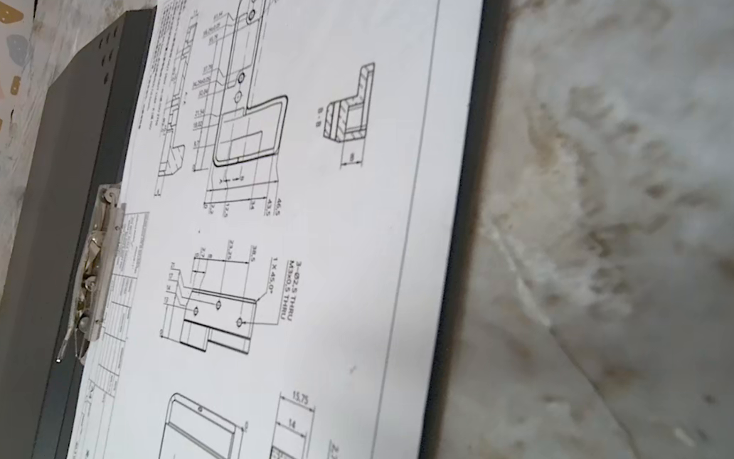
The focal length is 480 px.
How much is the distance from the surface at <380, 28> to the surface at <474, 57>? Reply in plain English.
Somewhere around 1.4 inches.
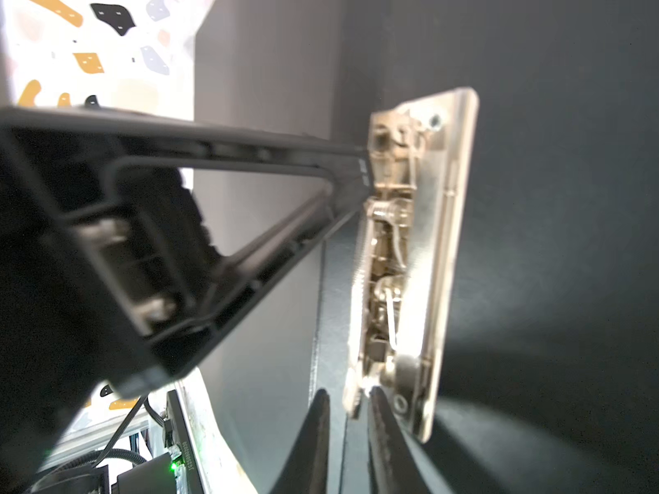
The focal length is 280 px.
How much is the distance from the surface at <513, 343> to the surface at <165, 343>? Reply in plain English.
Somewhere around 3.4 inches.
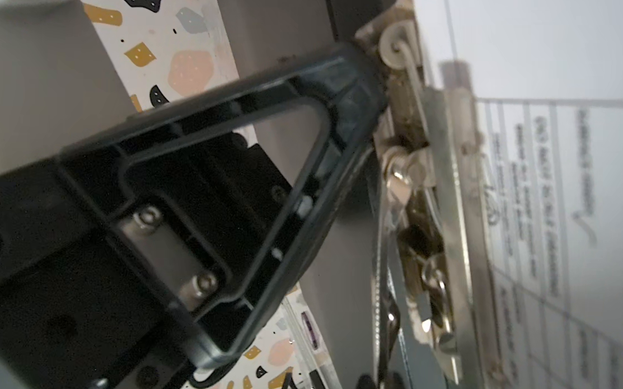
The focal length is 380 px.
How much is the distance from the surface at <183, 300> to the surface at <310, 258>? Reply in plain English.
Somewhere around 1.2 inches.
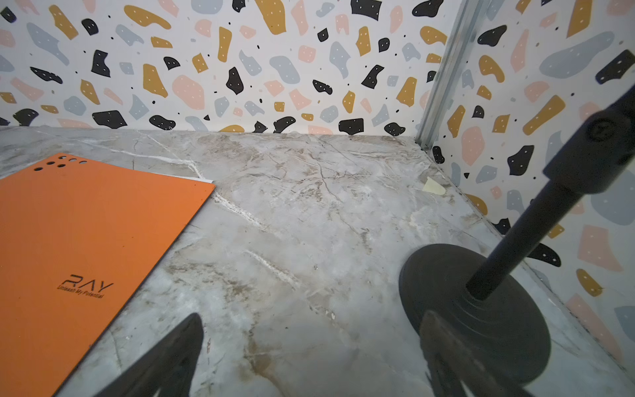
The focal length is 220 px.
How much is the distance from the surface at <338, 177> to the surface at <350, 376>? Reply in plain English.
Somewhere around 9.5 inches.
